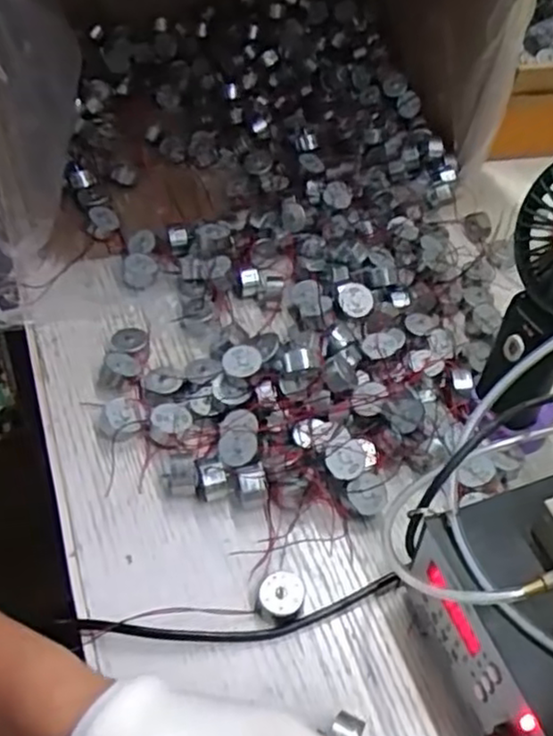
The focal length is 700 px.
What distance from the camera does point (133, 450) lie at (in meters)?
0.426

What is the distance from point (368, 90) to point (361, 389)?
13.12 inches

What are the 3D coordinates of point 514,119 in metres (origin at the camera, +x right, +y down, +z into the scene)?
(0.220, -0.229, 0.619)

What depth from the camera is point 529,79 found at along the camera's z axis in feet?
1.952

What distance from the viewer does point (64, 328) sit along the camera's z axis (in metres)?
0.486

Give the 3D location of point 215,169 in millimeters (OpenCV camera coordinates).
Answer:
(-48, -167, 598)

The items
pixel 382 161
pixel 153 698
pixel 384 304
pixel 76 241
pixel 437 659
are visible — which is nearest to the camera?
pixel 153 698

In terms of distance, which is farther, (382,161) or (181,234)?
(382,161)

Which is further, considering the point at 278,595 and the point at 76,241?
the point at 76,241

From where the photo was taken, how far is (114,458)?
1.386ft

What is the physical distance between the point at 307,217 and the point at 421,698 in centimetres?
35.6

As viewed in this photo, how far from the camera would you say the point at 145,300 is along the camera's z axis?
50.7 cm

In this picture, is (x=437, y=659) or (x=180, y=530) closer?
(x=437, y=659)

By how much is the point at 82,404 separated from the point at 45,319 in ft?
0.245

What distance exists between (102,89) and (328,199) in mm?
218

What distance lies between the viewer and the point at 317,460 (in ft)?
1.279

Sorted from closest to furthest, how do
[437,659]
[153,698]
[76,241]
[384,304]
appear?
1. [153,698]
2. [437,659]
3. [384,304]
4. [76,241]

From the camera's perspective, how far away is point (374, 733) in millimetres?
319

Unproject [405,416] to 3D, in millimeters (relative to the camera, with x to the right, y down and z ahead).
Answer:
(77, 29, 406)

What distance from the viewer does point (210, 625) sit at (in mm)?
350

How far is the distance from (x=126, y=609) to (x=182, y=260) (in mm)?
255

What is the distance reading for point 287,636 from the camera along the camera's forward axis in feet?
1.150

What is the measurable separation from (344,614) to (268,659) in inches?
1.74
